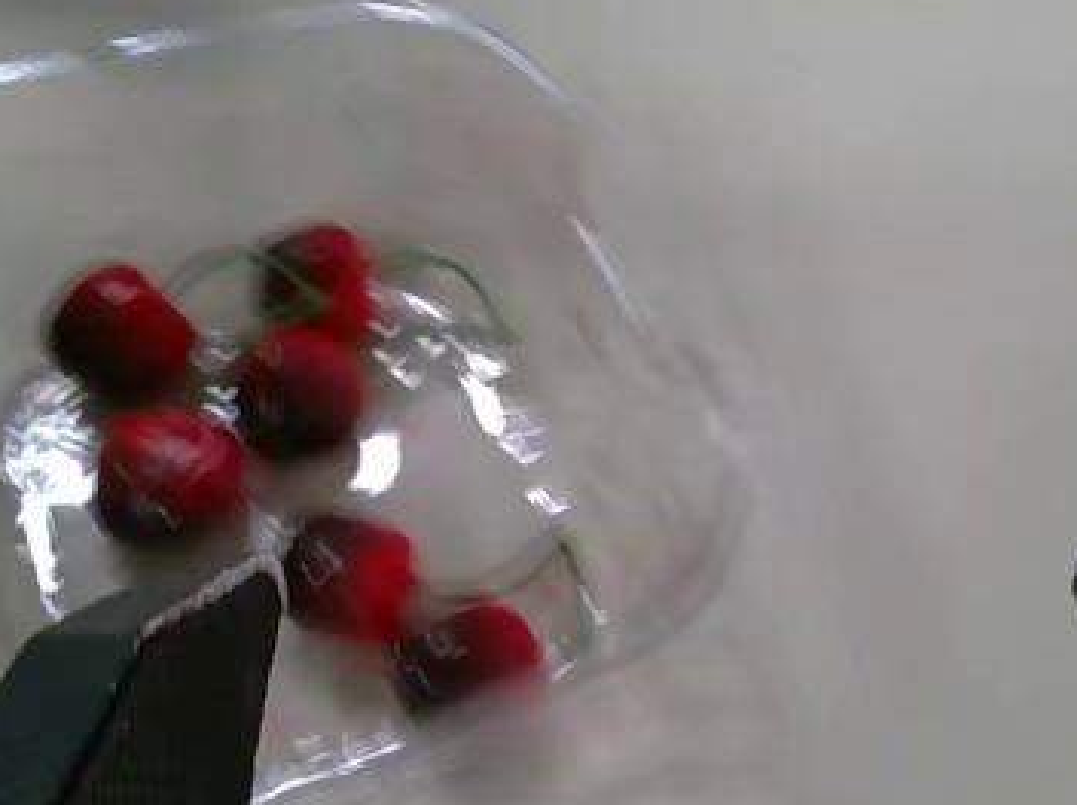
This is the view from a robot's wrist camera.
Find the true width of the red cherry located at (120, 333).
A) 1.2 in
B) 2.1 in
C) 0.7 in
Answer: A)
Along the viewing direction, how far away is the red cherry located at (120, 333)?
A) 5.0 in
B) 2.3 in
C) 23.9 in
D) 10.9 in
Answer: D)
